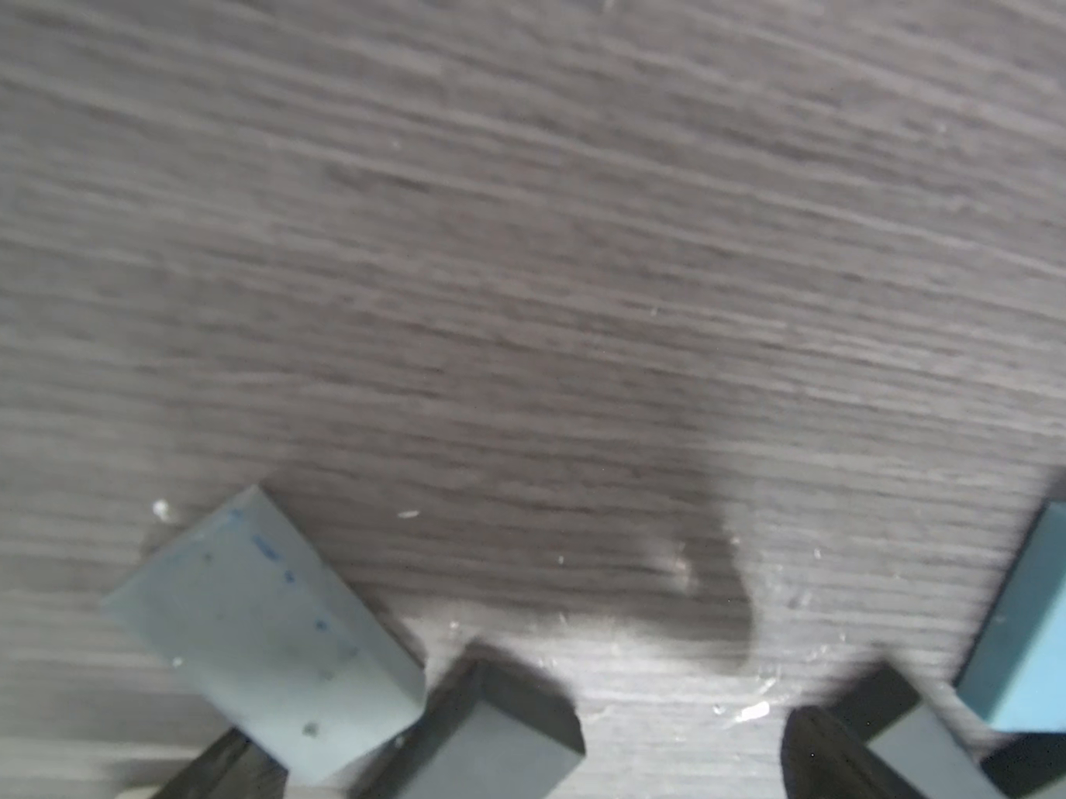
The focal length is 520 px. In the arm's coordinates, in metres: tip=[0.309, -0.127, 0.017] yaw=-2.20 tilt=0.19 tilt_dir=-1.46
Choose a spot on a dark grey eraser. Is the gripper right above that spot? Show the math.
Dark grey eraser: pixel (461, 780)
Going straight down, the gripper lands at: (524, 740)
Gap right in the image ≈ -0.012 m
Gap up in the image ≈ -0.002 m
Image right, in the arm's axes = (cos(yaw), sin(yaw)) = (cos(-2.20), sin(-2.20)) = (-0.589, -0.808)
Image up, in the arm's axes = (-sin(yaw), cos(yaw)) = (0.808, -0.589)
Move = gap right * image right + gap up * image up = -0.012 * (-0.589, -0.808) + (-0.002) * (0.808, -0.589) = (0.005, 0.011) m
New position = tip + move = (0.309, -0.127) + (0.005, 0.011) = (0.314, -0.116) m
Distance to move = sqrt(0.005^2 + 0.011^2) = 0.012 m
Lined up (within 0.02 m)? 0.012 < 0.02, so yes
